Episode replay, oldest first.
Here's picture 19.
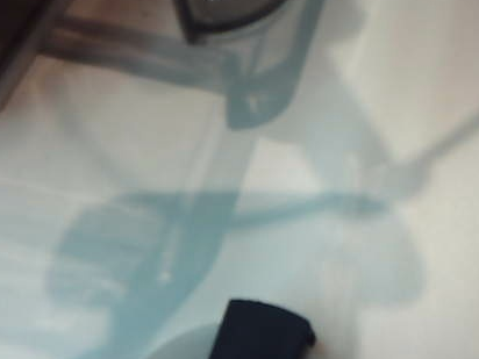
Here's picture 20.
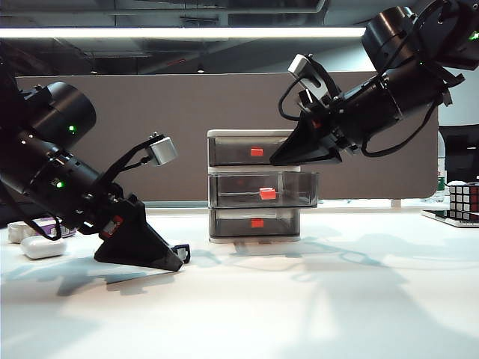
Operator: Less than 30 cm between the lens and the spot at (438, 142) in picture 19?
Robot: yes
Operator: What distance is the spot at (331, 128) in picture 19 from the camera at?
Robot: It's 13.6 cm away.
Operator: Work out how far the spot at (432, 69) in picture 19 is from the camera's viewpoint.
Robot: I'd say 14.1 cm.
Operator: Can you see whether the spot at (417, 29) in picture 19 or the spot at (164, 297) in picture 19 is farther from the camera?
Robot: My answer is the spot at (417, 29) in picture 19.
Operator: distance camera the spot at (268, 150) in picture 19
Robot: The depth is 13.5 cm.
